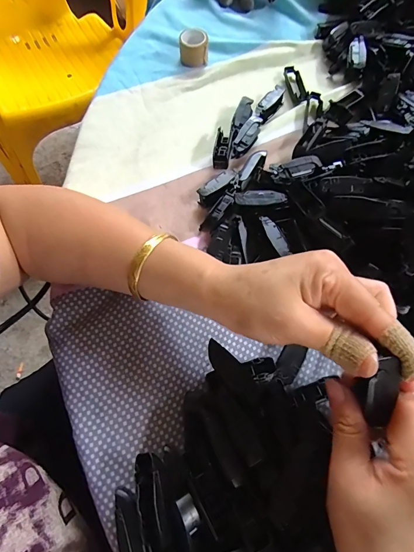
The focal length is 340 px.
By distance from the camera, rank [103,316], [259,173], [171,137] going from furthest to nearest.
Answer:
1. [171,137]
2. [259,173]
3. [103,316]

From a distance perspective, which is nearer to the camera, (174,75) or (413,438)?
(413,438)

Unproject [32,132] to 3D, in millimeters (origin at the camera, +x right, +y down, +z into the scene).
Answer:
(-510, -419, 1005)

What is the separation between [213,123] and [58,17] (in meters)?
1.180

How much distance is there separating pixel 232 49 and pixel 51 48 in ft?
3.210

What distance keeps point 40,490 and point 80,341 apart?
0.369 ft

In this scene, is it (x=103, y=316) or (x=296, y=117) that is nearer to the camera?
(x=103, y=316)

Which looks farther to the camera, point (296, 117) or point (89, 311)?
point (296, 117)

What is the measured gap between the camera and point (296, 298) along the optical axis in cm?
18.9

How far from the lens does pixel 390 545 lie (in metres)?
0.166

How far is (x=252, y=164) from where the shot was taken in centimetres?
34.3

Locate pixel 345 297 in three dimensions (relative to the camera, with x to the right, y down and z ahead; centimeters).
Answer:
(7.5, 1.2, 18.6)

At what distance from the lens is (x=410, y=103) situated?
0.359m

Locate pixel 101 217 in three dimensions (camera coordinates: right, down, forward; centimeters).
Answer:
(-7.9, -4.4, 25.8)

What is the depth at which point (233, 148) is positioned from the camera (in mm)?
359

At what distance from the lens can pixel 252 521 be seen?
22.1 cm

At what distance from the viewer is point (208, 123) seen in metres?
0.387

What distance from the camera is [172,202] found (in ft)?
1.128

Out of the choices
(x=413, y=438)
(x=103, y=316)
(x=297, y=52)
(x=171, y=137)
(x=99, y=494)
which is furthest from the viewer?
(x=297, y=52)

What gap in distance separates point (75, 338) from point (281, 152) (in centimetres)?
27.8

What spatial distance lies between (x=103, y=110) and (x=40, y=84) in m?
0.910

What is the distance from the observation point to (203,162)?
1.197 feet

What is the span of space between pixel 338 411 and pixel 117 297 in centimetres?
19.9
